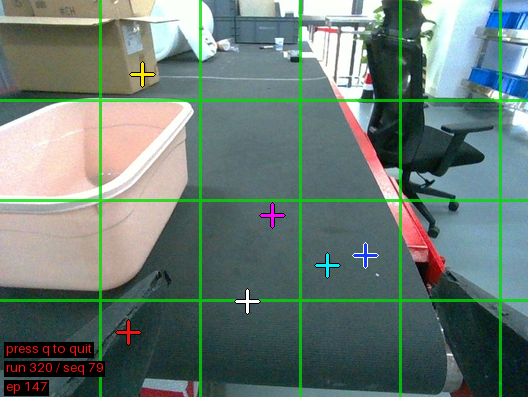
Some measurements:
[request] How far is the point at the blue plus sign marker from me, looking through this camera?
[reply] around 44.4 cm
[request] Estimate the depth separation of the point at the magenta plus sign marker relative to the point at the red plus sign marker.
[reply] around 45.0 cm
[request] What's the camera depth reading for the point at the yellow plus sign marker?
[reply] around 127.4 cm
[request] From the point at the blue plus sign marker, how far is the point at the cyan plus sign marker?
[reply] around 5.6 cm
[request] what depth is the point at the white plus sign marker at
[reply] around 38.1 cm
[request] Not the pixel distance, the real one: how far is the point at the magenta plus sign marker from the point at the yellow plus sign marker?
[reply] around 103.3 cm
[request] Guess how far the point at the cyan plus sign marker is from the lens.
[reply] around 42.9 cm
